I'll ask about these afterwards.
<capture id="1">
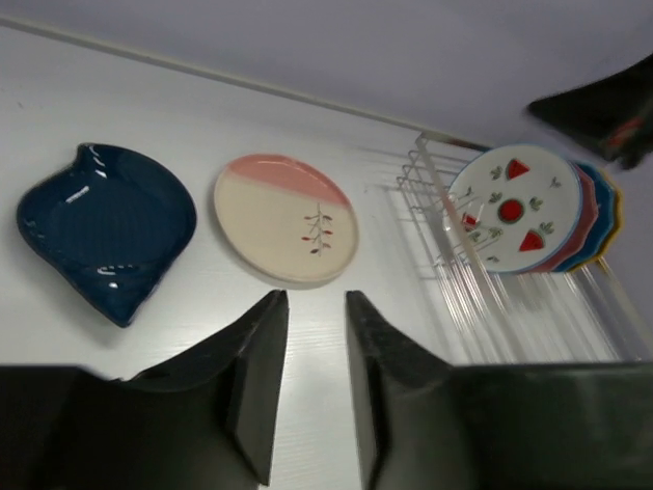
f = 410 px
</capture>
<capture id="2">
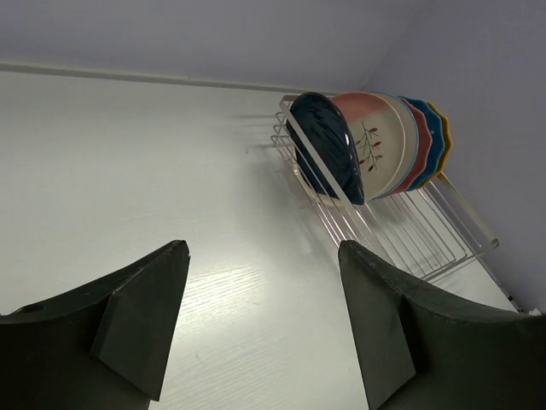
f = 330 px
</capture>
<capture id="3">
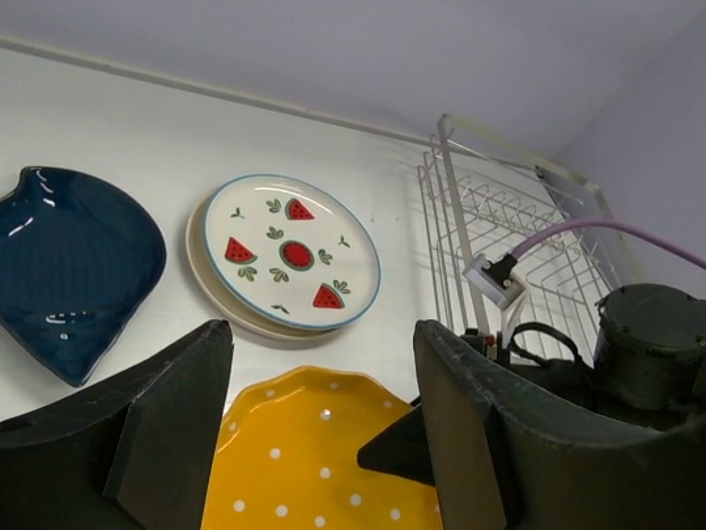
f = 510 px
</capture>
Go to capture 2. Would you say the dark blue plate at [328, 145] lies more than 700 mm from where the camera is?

No.

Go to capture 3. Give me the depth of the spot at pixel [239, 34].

Along the camera's viewing axis, the spot at pixel [239, 34] is 681 mm out.

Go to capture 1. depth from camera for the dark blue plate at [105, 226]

The camera sees the dark blue plate at [105, 226] at a depth of 405 mm.

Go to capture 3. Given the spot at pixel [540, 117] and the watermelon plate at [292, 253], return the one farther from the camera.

Ranking the spot at pixel [540, 117] and the watermelon plate at [292, 253] by depth, the farther comes out as the spot at pixel [540, 117].

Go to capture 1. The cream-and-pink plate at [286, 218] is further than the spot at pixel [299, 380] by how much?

The additional distance from the camera to the cream-and-pink plate at [286, 218], beyond the spot at pixel [299, 380], is 114 mm.

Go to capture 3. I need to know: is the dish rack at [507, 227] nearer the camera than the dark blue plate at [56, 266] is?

No.

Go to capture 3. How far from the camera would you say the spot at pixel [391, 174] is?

From where the picture was taken, the spot at pixel [391, 174] is about 778 mm away.

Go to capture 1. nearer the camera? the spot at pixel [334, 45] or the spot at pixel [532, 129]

Between the spot at pixel [532, 129] and the spot at pixel [334, 45], the nearer to the camera turns out to be the spot at pixel [334, 45].

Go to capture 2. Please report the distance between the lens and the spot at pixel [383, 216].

The spot at pixel [383, 216] appears at a camera distance of 701 mm.

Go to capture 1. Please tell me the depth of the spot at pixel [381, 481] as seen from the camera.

From where the picture was taken, the spot at pixel [381, 481] is about 66 mm away.

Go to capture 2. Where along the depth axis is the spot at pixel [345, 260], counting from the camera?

The depth of the spot at pixel [345, 260] is 139 mm.

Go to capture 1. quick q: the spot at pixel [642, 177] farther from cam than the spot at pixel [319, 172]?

Yes.

